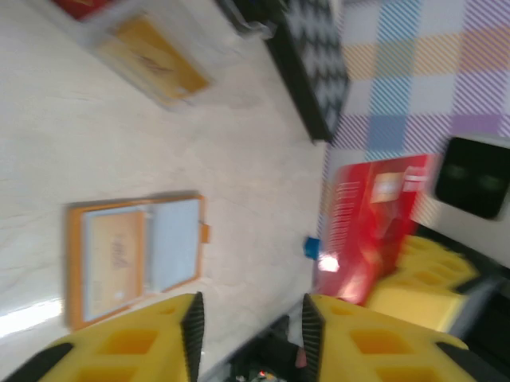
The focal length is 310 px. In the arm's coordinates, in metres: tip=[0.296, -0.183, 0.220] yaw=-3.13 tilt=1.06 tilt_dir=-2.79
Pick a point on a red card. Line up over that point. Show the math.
Red card: pixel (370, 223)
Where the gripper would land: left of the image
Error right in the image ≈ 0.046 m
Error up in the image ≈ 0.019 m
Image right, in the arm's axes = (cos(yaw), sin(yaw)) = (cos(-3.13), sin(-3.13)) = (-1.000, -0.012)
Image up, in the arm's axes = (-sin(yaw), cos(yaw)) = (0.012, -1.000)
Move = error right × image right + error up × image up = 0.046 × (-1.000, -0.012) + 0.019 × (0.012, -1.000) = (-0.046, -0.020) m
Goal = tip + move = (0.296, -0.183) + (-0.046, -0.020) = (0.250, -0.203) m
Length of the move = √((-0.046)² + (-0.020)²) = 0.050 m
Lined up before the move (within 0.02 m)? 0.050 ≥ 0.02, so no
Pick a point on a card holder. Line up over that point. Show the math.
Card holder: pixel (131, 255)
Where the gripper would land: left of the image
Error right in the image ≈ 0.108 m
Error up in the image ≈ -0.053 m
Image right, in the arm's axes = (cos(yaw), sin(yaw)) = (cos(-3.13), sin(-3.13)) = (-1.000, -0.012)
Image up, in the arm's axes = (-sin(yaw), cos(yaw)) = (0.012, -1.000)
Move = error right × image right + error up × image up = 0.108 × (-1.000, -0.012) + (-0.053) × (0.012, -1.000) = (-0.109, 0.052) m
Goal = tip + move = (0.296, -0.183) + (-0.109, 0.052) = (0.187, -0.131) m
Length of the move = √((-0.109)² + 0.052²) = 0.121 m
Lined up before the move (within 0.02 m)? 0.121 ≥ 0.02, so no
